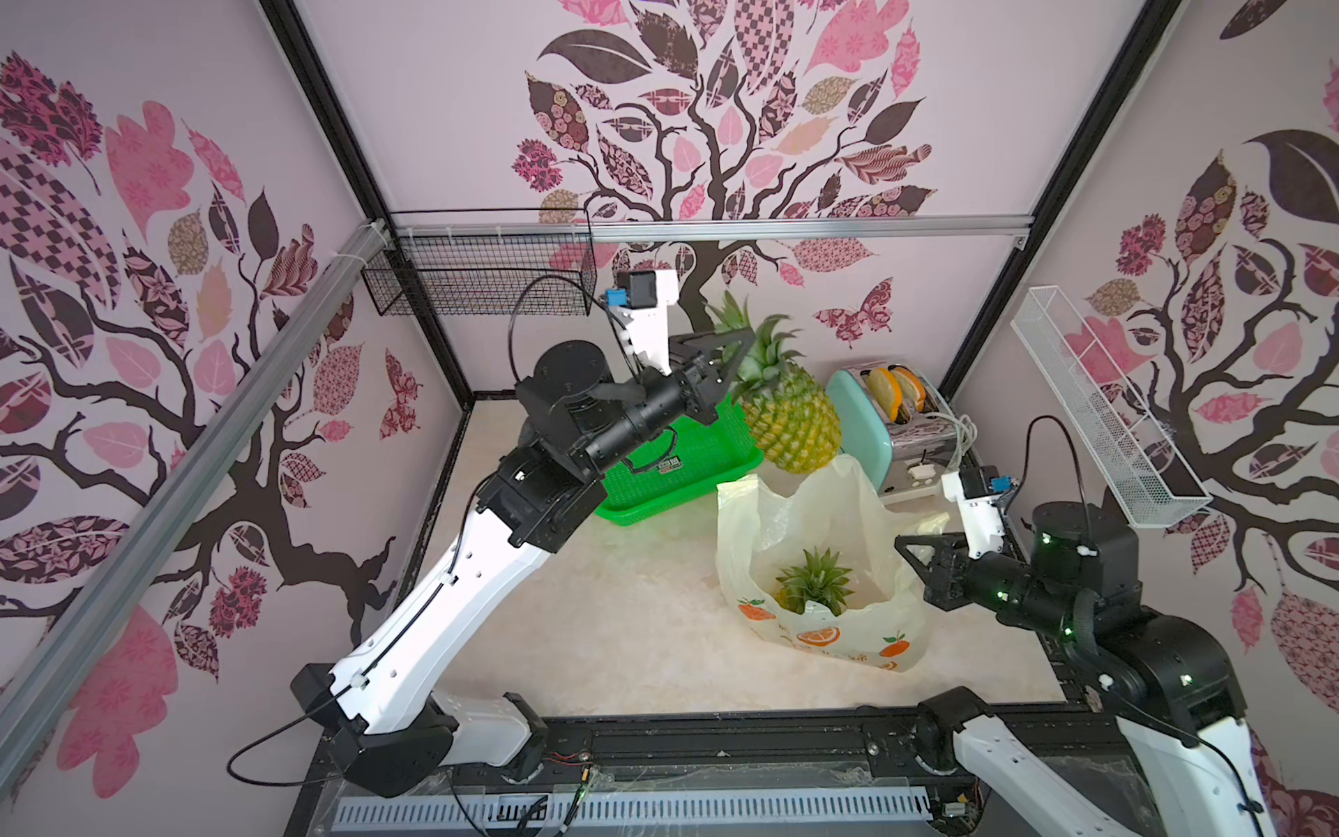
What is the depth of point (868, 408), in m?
0.951
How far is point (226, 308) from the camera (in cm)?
63.3
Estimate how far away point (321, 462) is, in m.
0.781
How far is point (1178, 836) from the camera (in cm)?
39.3
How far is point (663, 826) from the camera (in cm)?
69.9
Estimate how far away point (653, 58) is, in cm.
75.5
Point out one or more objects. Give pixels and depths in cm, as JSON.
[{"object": "yellow bread slice in toaster", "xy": [884, 386], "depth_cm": 96.5}, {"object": "white slotted cable duct", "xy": [548, 810], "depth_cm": 71.1}, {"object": "orange bread slice in toaster", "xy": [913, 388], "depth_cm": 96.6}]
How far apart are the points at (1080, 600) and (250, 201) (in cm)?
102.7
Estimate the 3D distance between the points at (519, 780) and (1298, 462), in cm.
99.4
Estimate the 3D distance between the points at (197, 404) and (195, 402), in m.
0.003
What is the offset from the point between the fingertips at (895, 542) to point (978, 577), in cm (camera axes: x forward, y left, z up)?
-11.0, -3.8, -1.4
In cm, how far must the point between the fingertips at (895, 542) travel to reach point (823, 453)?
15.6
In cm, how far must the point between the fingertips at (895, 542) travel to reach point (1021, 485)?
16.0
